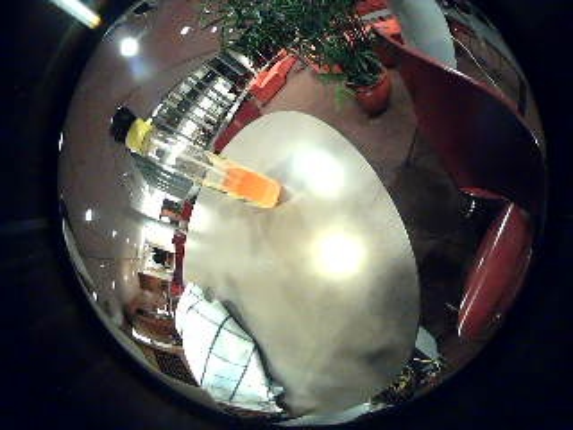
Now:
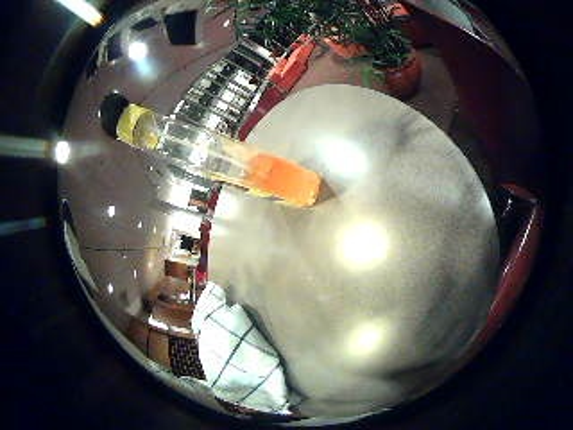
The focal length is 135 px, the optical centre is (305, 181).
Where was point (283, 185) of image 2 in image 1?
[252, 190]
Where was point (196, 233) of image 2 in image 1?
[168, 246]
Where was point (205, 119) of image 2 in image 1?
[181, 125]
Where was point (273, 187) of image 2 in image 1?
[244, 191]
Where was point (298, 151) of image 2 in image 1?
[265, 166]
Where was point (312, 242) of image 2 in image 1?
[274, 234]
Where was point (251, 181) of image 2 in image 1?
[228, 187]
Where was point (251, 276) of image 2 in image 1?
[227, 273]
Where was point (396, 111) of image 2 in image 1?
[335, 137]
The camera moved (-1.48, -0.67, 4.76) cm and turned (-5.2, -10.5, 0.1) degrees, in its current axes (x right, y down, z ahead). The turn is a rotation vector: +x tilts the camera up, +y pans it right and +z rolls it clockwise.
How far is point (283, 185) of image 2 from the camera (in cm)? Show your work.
Same point in image 1: (252, 190)
Lens distortion: small
With the camera's turn undone = (252, 190) rotated by (5.2, 10.5, -0.1) degrees = (279, 178)
Parallax in y = 178 − 185 = -7 px, too small to triangulate
Estimated depth ≈ 10.7 cm
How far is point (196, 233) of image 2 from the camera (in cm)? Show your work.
Same point in image 1: (168, 246)
Lens distortion: too large to triangulate
Estimated depth ≈ 391.3 cm
